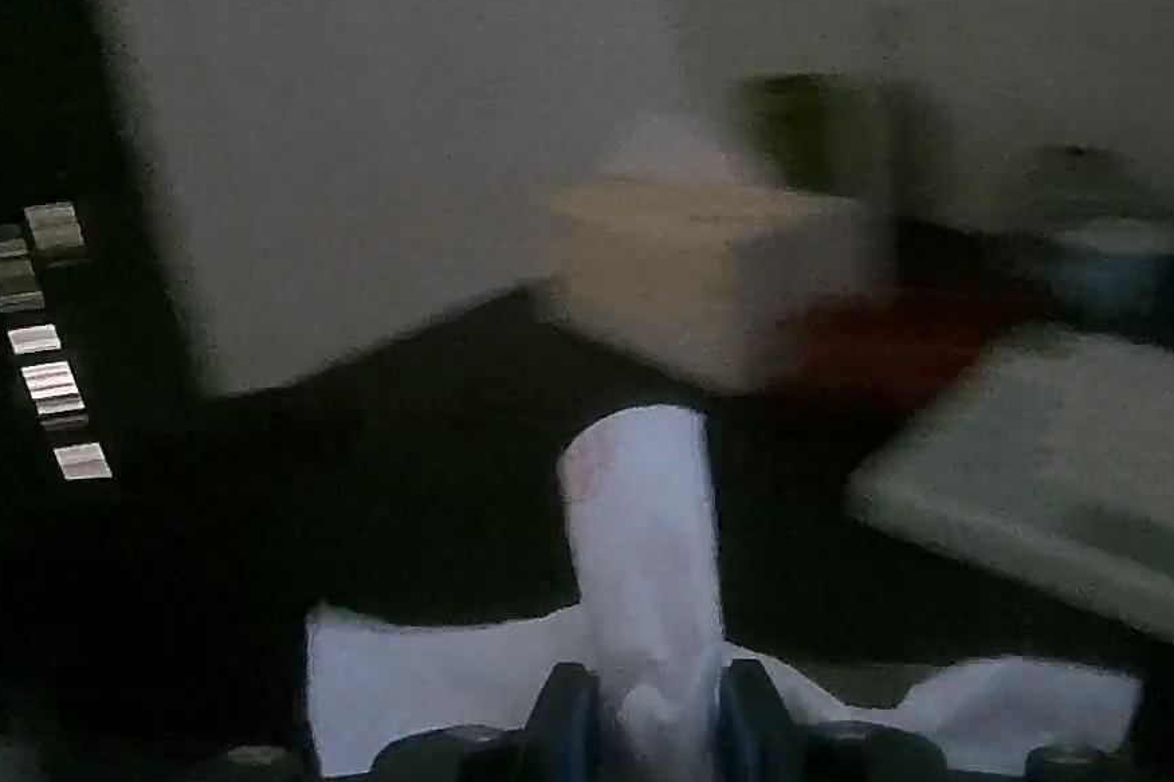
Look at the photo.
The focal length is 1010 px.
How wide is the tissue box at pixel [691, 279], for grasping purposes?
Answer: The tissue box at pixel [691, 279]: about 9.9 centimetres.
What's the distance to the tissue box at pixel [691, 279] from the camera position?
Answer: 45.7 centimetres, roughly.
